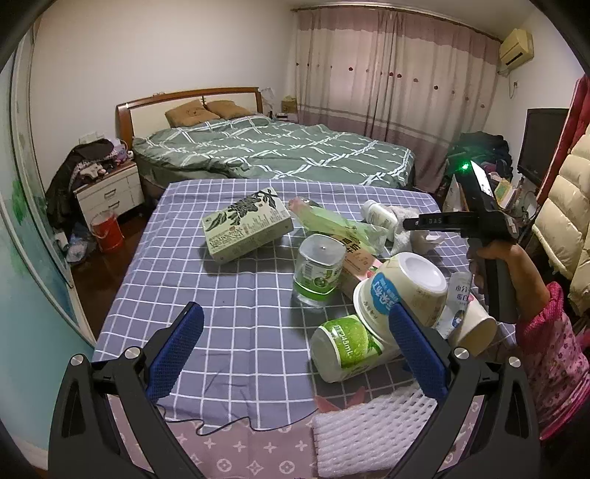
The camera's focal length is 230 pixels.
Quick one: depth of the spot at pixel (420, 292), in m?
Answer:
Approximately 0.153 meters.
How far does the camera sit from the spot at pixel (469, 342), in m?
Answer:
Approximately 0.165 meters.
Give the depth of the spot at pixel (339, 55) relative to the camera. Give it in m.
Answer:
Approximately 2.282 meters.
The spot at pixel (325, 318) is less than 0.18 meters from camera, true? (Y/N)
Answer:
N.
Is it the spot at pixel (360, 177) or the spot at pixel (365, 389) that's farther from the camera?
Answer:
The spot at pixel (360, 177).
